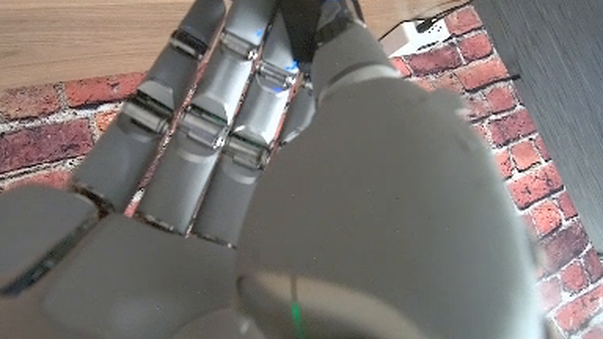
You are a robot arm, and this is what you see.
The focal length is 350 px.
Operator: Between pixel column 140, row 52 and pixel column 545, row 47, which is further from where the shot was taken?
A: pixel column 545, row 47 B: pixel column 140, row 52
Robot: A
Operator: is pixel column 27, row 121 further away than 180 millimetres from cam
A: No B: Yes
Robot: B
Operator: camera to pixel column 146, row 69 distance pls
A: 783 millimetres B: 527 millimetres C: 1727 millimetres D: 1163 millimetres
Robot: B
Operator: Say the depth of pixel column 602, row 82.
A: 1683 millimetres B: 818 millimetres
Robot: A
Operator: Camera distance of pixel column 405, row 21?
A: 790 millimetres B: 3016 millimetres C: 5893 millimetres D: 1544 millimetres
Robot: A
